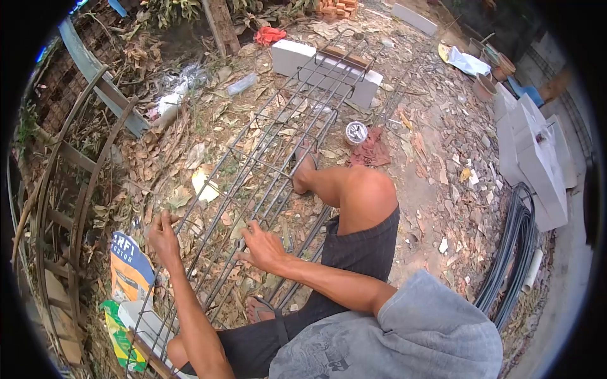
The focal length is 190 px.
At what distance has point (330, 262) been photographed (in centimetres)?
43.3

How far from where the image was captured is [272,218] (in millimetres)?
785

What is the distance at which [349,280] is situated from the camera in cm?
37.4

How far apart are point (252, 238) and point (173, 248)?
193 millimetres

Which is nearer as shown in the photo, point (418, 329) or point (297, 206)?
point (418, 329)

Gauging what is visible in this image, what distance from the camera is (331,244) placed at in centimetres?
41.9

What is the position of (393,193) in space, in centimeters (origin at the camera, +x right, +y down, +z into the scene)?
(17.6, -1.3, 34.2)

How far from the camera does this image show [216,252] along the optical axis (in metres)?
0.735

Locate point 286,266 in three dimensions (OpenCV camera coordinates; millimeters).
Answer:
(-34, 150, 424)

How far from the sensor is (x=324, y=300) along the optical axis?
1.486ft

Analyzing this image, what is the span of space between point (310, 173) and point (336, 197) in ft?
0.706

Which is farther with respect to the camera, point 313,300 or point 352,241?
point 313,300

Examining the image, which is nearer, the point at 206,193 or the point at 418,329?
the point at 418,329

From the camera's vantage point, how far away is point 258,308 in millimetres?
645

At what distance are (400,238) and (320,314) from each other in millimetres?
519

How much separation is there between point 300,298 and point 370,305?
43.0 centimetres

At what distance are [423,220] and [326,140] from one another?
587mm

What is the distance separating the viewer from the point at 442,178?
0.824m

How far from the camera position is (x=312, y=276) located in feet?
1.310

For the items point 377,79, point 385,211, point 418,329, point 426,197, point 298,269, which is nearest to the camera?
point 418,329

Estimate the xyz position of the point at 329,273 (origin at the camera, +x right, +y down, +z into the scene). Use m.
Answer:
(0.060, 0.160, 0.401)

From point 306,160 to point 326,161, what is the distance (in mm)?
130

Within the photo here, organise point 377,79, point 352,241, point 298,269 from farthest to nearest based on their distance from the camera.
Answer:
1. point 377,79
2. point 298,269
3. point 352,241
